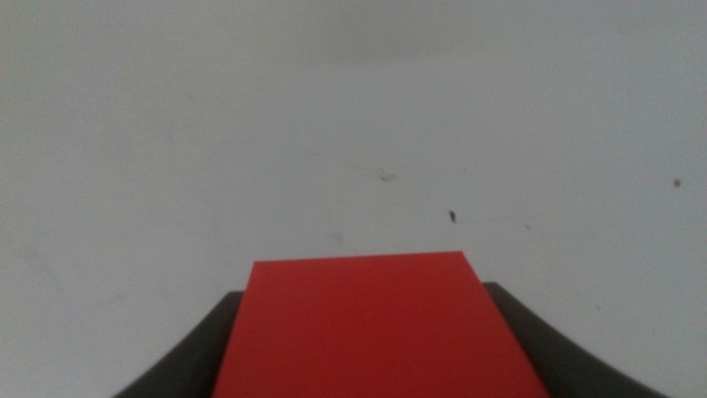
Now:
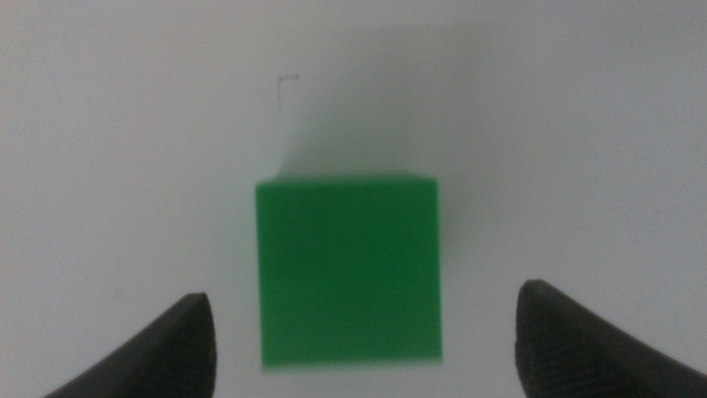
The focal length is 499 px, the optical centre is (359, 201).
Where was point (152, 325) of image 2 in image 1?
on the gripper
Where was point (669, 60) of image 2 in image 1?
out of view
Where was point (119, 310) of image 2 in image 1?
out of view
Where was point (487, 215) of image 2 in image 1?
out of view
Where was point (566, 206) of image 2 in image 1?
out of view
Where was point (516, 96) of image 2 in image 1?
out of view
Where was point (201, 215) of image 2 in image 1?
out of view
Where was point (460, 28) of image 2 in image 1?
out of view
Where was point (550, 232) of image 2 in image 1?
out of view
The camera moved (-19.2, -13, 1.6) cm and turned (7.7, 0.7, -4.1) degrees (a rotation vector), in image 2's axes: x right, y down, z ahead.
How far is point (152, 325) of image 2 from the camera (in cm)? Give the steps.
Same point in image 1: it moves with the camera, so can't triangulate
Depth by eye ≈ 10.0 cm
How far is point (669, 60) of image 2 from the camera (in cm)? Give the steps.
Same point in image 1: out of view, so can't triangulate
Depth by eye ≈ 18.0 cm
